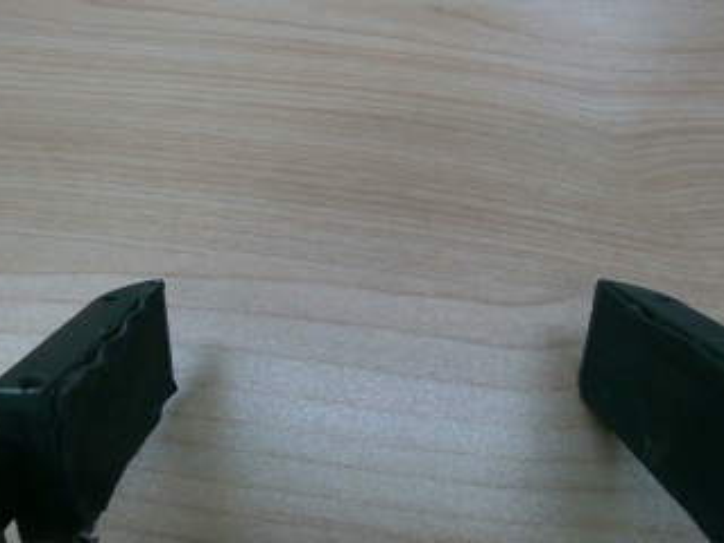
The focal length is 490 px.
distance the spot at pixel x=507, y=220 and the spot at pixel x=315, y=150
Answer in cm. Number only.
5.2

Checking: how far is the spot at pixel x=243, y=245 from my camera right now in cm? Number only.
11.8

What is the depth value of the spot at pixel x=200, y=333 in cm? Number only.
10.8

How much distance separates the camera from the spot at pixel x=315, y=150 in cm? Number only.
13.0

What's the depth of the spot at pixel x=306, y=252 in this frame in cm? Number only.
11.7

Where along the depth axis is the spot at pixel x=648, y=363, counting from the camera in cm? Number only.
7.4

